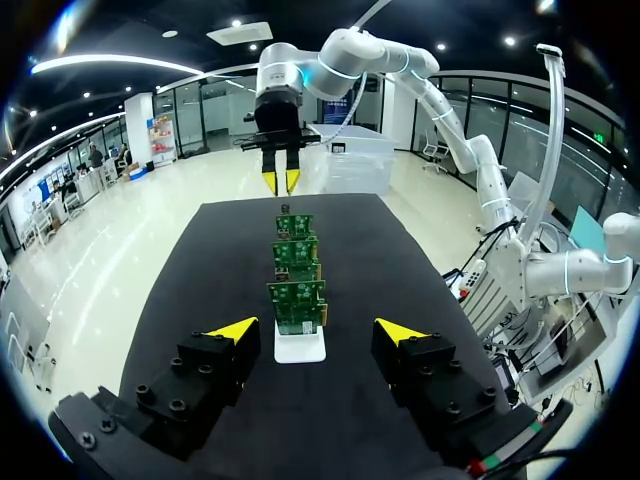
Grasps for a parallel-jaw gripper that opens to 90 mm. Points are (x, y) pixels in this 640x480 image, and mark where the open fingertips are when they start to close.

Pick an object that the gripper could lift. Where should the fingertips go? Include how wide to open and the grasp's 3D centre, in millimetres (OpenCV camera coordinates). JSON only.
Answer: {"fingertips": [[265, 297], [330, 299]], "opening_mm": 81, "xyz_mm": [-30, 67, 248]}

